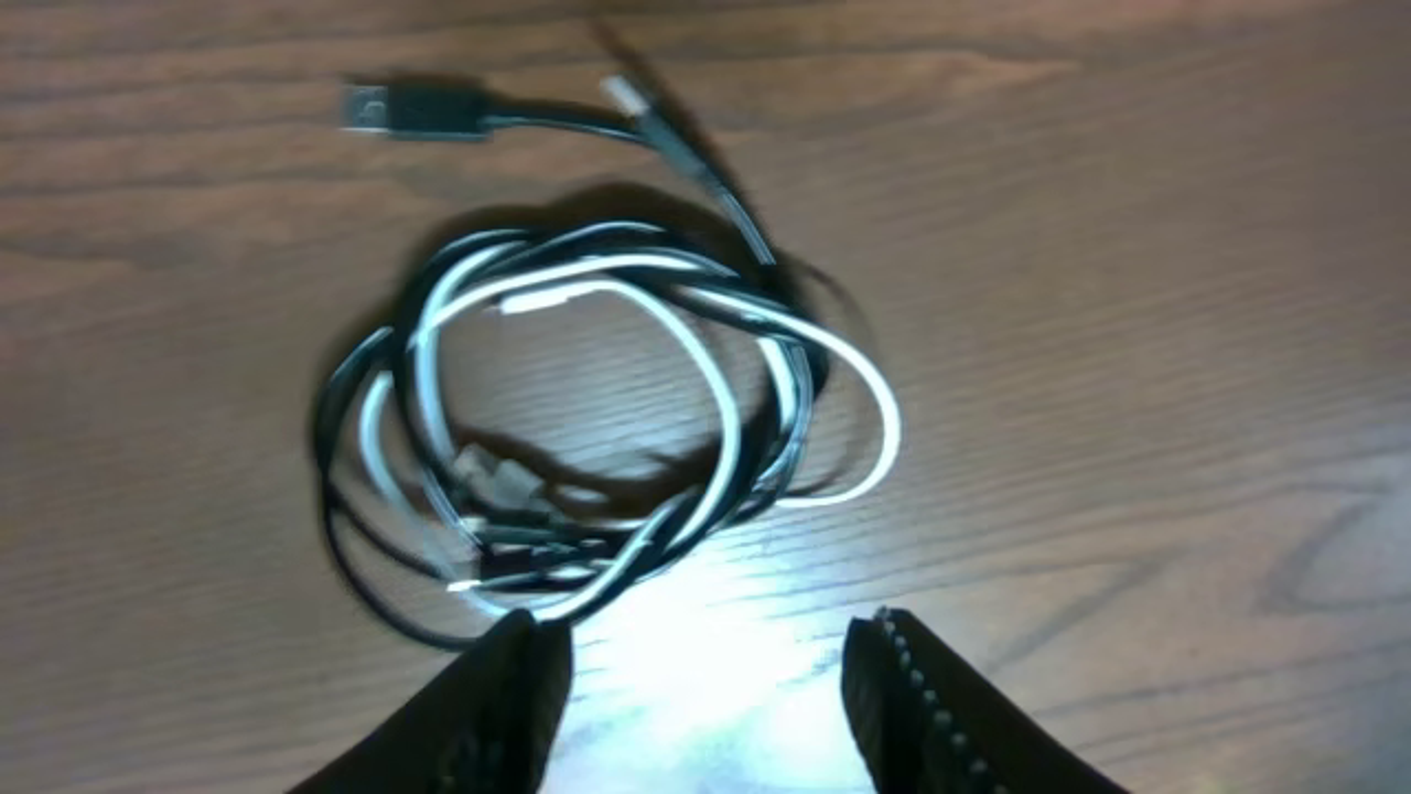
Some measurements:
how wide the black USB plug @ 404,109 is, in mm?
about 16 mm
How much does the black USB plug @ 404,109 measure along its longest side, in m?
about 0.042 m
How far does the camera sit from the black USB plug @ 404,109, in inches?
about 7.9 in
